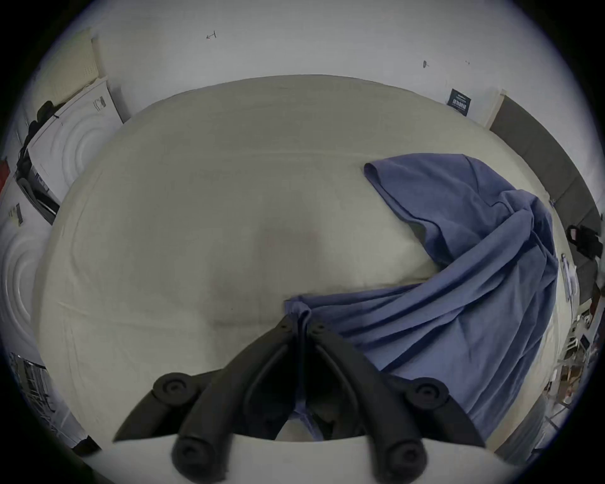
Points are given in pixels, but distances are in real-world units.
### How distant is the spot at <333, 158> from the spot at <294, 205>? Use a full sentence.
From the spot at <294, 205> to the spot at <333, 158> it is 8.1 centimeters.

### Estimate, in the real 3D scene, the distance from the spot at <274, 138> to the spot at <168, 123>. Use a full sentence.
The real-world distance between the spot at <274, 138> and the spot at <168, 123> is approximately 34.0 centimeters.

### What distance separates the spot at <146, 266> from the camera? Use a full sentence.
The spot at <146, 266> appears at a camera distance of 12.1 centimeters.

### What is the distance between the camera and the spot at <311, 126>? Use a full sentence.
The picture puts the spot at <311, 126> at a depth of 22.0 centimeters.

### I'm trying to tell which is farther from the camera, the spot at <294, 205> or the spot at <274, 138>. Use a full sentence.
Between the spot at <294, 205> and the spot at <274, 138>, the more distant from the lens is the spot at <274, 138>.

